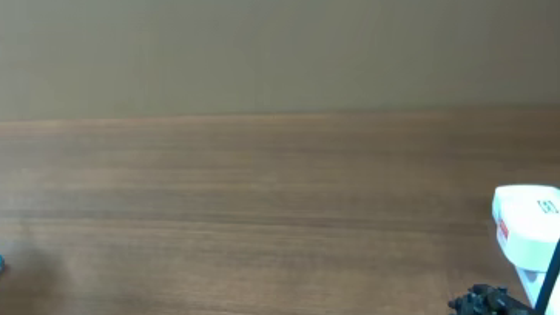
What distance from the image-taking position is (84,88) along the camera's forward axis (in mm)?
646

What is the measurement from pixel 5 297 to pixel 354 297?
10.19 inches

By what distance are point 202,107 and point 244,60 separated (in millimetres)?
85

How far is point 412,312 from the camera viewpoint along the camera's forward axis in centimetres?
34.1

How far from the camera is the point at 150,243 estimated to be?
16.43 inches

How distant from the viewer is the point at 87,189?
1.640ft

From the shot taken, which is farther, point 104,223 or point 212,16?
point 212,16

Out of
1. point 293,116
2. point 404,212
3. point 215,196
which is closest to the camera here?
point 404,212

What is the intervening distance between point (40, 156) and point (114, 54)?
0.518ft

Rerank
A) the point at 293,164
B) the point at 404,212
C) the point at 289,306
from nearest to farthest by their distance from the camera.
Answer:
the point at 289,306 < the point at 404,212 < the point at 293,164

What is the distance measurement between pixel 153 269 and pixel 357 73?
13.61 inches

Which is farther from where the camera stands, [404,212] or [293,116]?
[293,116]

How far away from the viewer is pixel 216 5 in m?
0.58

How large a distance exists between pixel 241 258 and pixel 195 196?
10.5 centimetres

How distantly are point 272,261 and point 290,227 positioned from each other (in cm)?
4.4

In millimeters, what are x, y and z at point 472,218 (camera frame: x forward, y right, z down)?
(425, 153, 48)

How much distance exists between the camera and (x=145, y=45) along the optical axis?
609 millimetres

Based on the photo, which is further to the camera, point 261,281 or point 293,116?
point 293,116

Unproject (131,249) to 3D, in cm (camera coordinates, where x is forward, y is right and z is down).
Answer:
(41.0, -12.3, 7.6)

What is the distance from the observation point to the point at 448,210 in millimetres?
437

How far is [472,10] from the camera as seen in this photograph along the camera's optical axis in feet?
1.84

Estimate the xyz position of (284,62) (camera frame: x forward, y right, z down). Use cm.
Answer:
(60.7, 0.5, -11.5)

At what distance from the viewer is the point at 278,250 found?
1.313ft
